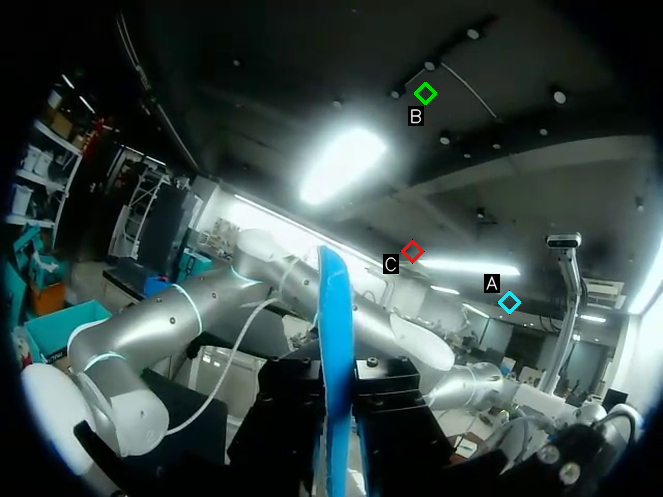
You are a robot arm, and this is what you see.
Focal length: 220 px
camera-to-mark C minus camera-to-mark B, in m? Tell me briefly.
Around 3.6 m, I think.
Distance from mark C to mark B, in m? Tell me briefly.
Roughly 3.9 m.
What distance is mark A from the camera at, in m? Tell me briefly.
It's 4.7 m away.
